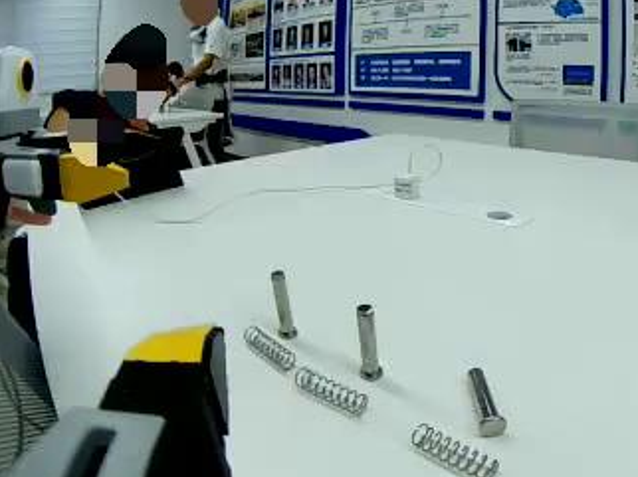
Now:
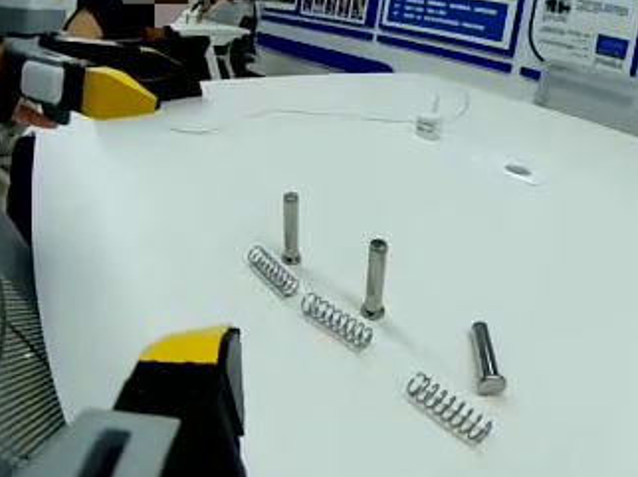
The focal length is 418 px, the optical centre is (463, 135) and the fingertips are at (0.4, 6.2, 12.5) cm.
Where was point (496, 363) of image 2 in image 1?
[494, 405]
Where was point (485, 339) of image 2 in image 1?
[481, 383]
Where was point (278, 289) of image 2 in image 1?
[276, 364]
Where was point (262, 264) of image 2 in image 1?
[258, 342]
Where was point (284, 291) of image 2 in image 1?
[282, 365]
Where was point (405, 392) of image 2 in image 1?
[410, 444]
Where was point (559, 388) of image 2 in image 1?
[561, 418]
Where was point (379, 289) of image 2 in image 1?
[373, 351]
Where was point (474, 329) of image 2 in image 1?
[470, 375]
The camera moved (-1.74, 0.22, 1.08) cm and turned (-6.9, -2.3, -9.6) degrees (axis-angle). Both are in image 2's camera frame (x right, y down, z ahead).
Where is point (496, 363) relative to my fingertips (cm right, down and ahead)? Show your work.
In image 1: (494, 405)
Lens distortion: too large to triangulate
Depth by eye ≈ 22.6 cm
Right of the camera ≈ 2.0 cm
Down from the camera ≈ 13.8 cm
Offset = (right, down, depth) − fingertips = (2.0, 13.8, 22.6) − (0.4, 6.2, 12.5) = (1.6, 7.6, 10.1) cm
Would closing now pinch that exact spot? no
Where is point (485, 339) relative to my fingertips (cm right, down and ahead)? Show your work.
In image 1: (481, 383)
Lens distortion: too large to triangulate
Depth by eye ≈ 24.6 cm
Right of the camera ≈ 1.4 cm
Down from the camera ≈ 13.2 cm
Offset = (right, down, depth) − fingertips = (1.4, 13.2, 24.6) − (0.4, 6.2, 12.5) = (1.0, 7.0, 12.1) cm
Would closing now pinch that exact spot? no
